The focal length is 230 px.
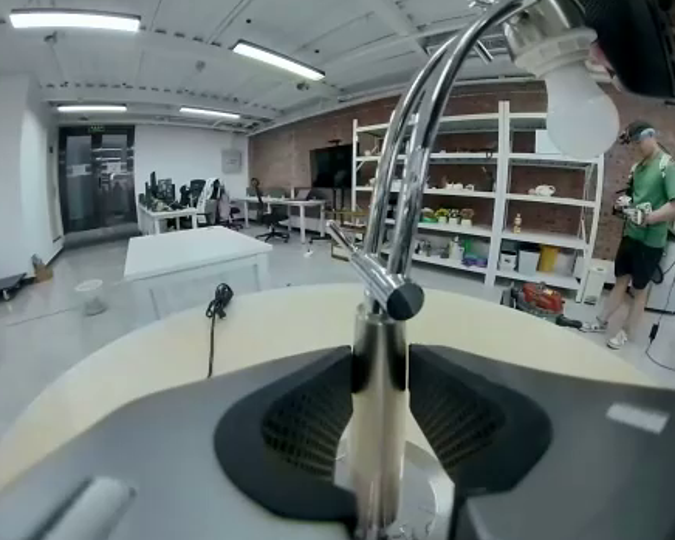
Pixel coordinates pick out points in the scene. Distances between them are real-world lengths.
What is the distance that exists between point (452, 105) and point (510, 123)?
1.09m

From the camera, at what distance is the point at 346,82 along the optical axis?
11.401 ft

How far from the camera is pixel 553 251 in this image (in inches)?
76.91

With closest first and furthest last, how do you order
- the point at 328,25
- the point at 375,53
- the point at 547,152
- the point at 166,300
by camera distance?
the point at 166,300, the point at 547,152, the point at 328,25, the point at 375,53

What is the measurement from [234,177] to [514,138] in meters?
6.50

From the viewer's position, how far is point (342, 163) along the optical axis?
373.5 cm

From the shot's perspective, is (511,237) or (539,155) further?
(511,237)

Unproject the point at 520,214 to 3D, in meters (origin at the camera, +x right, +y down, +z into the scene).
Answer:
(2.350, -0.672, 2.372)

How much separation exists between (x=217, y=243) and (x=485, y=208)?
3.06 meters

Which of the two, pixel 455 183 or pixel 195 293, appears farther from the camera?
pixel 455 183

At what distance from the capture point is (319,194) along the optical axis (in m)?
4.55

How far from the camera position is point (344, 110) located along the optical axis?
3886 mm

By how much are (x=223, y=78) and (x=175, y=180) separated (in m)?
3.03

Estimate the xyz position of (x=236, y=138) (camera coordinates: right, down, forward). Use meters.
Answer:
(-2.921, -3.506, 5.722)

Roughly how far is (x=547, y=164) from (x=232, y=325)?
10.443 feet

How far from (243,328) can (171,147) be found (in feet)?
21.40

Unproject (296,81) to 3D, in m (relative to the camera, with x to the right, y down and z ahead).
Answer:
(-0.863, -3.296, 3.384)

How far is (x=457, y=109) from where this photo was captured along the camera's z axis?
99.43 inches

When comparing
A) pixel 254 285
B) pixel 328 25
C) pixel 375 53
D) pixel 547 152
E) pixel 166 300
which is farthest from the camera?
pixel 375 53

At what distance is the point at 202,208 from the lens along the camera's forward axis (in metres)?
3.66

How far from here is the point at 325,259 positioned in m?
3.48

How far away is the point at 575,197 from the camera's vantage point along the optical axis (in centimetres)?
182.6
